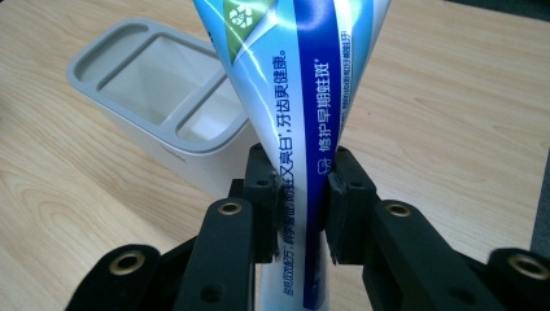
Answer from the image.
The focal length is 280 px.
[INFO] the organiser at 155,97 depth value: 210 millimetres
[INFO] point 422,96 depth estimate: 294 millimetres
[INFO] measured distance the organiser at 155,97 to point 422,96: 259 millimetres
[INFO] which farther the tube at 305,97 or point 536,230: point 536,230
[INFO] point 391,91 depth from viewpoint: 302 millimetres
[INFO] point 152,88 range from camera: 213 millimetres
